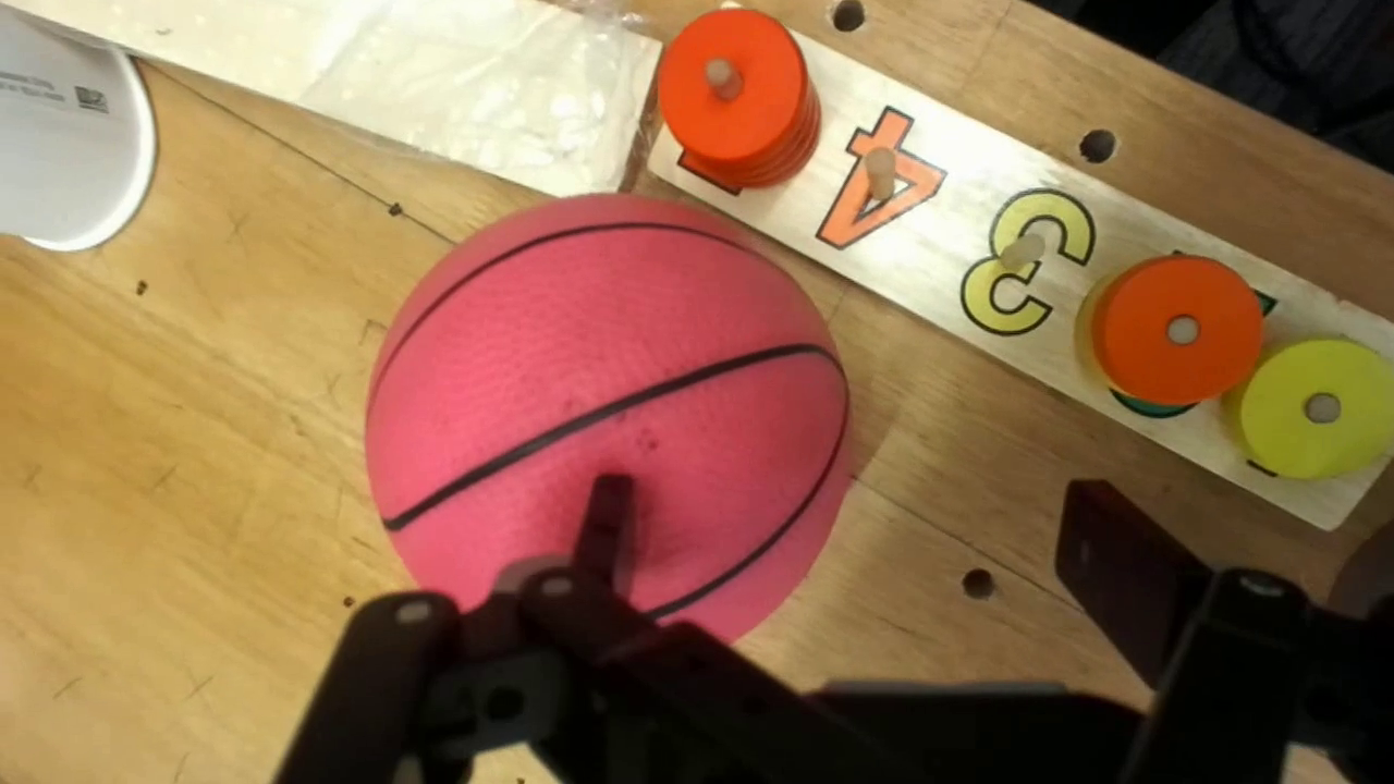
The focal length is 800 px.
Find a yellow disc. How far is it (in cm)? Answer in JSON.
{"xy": [1307, 448], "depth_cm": 20.4}
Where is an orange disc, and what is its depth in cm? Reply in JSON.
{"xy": [1156, 360], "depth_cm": 20.0}
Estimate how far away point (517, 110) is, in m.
0.25
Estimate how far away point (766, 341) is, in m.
0.17
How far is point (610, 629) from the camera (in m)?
0.10
